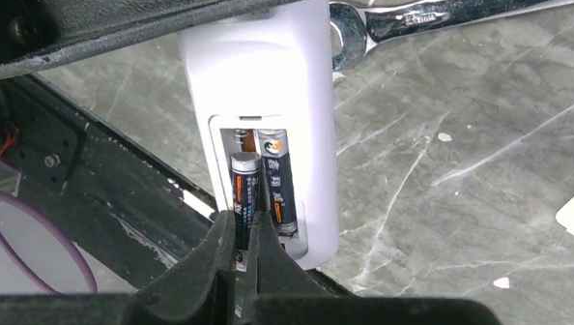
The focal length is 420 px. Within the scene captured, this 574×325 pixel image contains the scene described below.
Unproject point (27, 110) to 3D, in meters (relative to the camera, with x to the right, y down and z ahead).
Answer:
(-0.229, -0.046, 0.355)

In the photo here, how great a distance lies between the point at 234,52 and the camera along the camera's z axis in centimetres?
11.3

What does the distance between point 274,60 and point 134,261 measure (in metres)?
0.313

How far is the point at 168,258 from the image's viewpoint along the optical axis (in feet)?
1.171

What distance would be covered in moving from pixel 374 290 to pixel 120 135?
0.242m

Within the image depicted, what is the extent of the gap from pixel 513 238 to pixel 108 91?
0.317m

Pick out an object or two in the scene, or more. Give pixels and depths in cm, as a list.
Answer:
- remote control (271, 71): 11.4 cm

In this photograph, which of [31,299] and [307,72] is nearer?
[31,299]

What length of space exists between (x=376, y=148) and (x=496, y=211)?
8.5cm

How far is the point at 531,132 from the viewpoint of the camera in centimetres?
25.8

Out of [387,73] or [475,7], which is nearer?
[475,7]

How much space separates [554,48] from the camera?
244 mm

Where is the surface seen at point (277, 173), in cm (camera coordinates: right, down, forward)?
(-0.3, 0.4, 13.4)

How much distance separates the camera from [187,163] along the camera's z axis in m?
0.333

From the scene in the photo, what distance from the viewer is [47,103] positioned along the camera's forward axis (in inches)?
13.93

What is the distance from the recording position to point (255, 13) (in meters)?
0.106

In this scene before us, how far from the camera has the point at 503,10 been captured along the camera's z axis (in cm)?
24.2

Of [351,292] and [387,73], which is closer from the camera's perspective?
[387,73]
